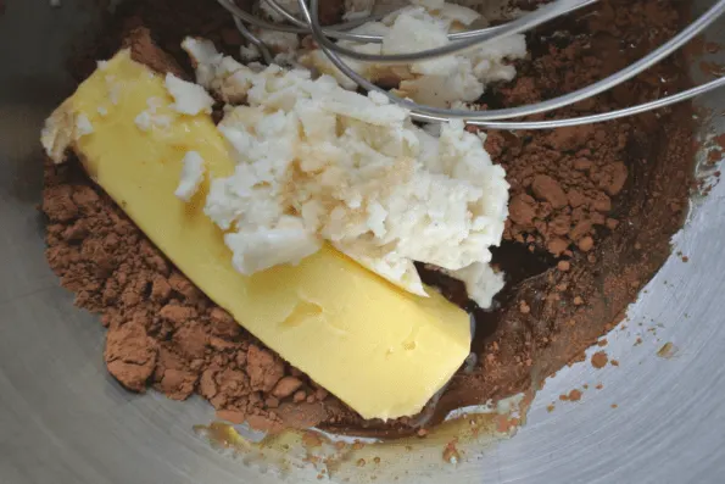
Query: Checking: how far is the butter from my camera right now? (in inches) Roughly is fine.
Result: Around 8 inches
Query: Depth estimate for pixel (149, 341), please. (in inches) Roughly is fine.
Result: Around 8 inches
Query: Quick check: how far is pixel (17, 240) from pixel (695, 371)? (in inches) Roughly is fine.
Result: Around 7 inches
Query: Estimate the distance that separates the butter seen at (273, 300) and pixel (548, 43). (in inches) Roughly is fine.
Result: Around 4 inches
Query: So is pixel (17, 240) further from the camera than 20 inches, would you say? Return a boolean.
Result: False
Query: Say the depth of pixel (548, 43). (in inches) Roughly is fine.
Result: Around 9 inches
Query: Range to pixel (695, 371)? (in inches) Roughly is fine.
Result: Around 9 inches
